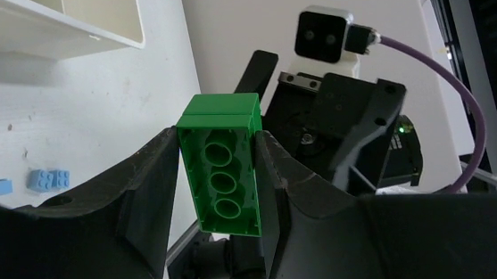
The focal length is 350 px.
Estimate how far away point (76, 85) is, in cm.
38.6
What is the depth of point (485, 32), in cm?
348.3
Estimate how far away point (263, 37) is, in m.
0.854
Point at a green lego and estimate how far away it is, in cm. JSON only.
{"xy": [219, 125], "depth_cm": 14.4}
